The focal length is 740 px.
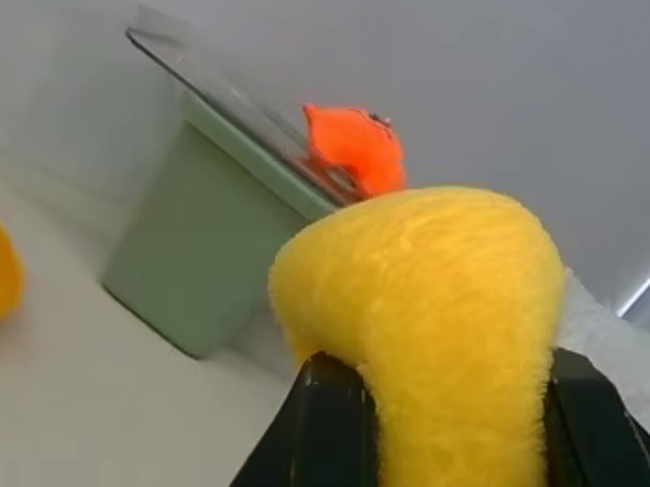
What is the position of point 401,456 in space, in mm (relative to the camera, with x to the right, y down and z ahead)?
(8, 21, 71)

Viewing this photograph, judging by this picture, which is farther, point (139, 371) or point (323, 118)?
point (323, 118)

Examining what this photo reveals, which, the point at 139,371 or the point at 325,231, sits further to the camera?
the point at 139,371

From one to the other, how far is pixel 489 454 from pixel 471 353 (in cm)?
1.0

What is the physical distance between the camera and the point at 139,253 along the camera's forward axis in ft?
1.658

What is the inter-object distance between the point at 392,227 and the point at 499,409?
26 mm

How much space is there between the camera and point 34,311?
441 millimetres

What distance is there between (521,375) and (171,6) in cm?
58.6

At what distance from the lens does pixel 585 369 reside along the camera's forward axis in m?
0.079

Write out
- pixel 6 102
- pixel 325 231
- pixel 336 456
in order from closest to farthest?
pixel 336 456, pixel 325 231, pixel 6 102

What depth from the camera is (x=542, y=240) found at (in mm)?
89

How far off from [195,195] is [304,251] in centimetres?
40.5

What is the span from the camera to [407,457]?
0.231ft

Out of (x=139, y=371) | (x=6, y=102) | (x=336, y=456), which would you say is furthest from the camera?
(x=6, y=102)

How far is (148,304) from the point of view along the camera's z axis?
50.7 cm

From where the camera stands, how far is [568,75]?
0.870 m

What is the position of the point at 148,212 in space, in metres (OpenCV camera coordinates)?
(-0.116, -0.020, 0.502)

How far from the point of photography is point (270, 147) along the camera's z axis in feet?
1.598

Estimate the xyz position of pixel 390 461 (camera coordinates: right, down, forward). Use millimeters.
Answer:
(6, 22, 71)

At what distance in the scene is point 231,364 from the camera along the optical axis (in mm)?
565

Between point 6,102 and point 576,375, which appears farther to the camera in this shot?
point 6,102

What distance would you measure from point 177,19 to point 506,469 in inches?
23.41
